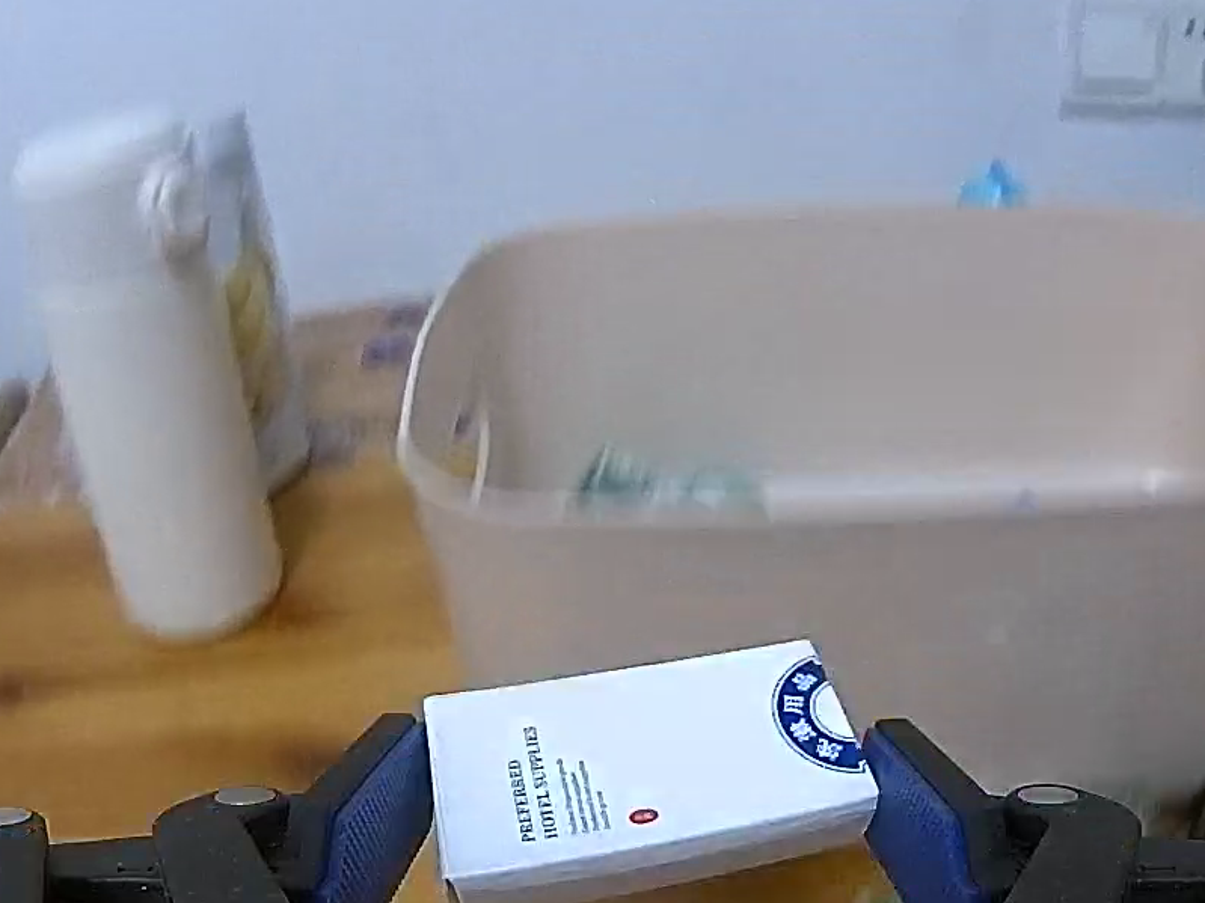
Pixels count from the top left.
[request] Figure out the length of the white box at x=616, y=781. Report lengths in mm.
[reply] 52
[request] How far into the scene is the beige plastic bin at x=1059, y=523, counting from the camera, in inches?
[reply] 8.4
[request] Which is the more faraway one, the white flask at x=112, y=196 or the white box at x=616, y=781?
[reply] white flask
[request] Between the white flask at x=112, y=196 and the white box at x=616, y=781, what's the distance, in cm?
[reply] 25.8
